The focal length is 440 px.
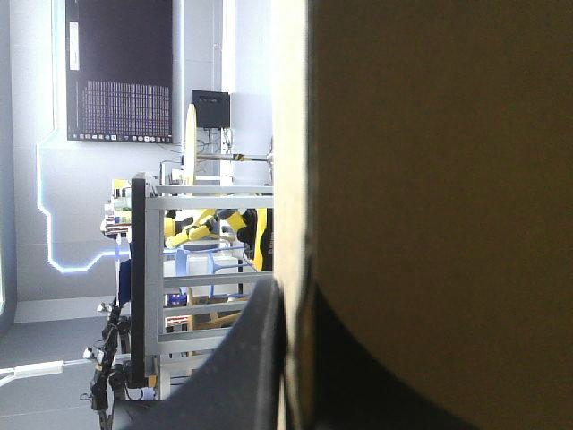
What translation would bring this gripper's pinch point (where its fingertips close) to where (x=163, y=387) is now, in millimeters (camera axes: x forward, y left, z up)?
(1881, 538, -841)

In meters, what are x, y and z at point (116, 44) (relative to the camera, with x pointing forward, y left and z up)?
(5.364, 1.996, 1.787)

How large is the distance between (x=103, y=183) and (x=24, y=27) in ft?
6.44

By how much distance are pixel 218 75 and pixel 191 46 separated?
48.4 cm

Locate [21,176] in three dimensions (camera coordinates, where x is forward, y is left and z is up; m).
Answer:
(5.237, 3.066, 0.198)

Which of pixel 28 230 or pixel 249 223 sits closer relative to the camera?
pixel 249 223

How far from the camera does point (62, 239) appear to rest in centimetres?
543.3

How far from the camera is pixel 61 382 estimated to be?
399.1 cm

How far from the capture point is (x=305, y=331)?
88mm

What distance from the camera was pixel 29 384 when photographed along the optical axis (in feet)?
13.13

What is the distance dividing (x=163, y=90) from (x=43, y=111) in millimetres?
1390

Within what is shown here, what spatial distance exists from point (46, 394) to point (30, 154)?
2.73m

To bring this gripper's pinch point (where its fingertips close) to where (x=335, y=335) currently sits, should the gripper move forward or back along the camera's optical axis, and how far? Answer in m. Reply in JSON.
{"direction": "back", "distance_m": 0.035}

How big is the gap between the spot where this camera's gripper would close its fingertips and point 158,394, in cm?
214.2

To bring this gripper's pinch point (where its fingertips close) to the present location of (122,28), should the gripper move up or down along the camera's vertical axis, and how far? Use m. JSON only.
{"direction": "up", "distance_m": 2.014}

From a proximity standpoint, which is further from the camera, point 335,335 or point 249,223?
point 249,223

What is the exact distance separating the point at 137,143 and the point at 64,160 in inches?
33.84

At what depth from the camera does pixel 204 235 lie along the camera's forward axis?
410.7 cm

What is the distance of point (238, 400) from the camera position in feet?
0.21

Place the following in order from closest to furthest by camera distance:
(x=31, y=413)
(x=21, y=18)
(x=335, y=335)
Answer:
(x=335, y=335), (x=31, y=413), (x=21, y=18)

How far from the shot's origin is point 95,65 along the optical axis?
532.3cm

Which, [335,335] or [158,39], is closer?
[335,335]

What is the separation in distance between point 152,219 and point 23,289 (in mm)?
4584

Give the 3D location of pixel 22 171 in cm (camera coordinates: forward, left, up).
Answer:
(523.7, 304.5, 25.0)

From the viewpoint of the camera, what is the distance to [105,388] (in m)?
2.04

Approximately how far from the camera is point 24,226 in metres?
5.31

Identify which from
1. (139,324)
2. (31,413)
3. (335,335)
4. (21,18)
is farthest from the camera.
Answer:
(21,18)
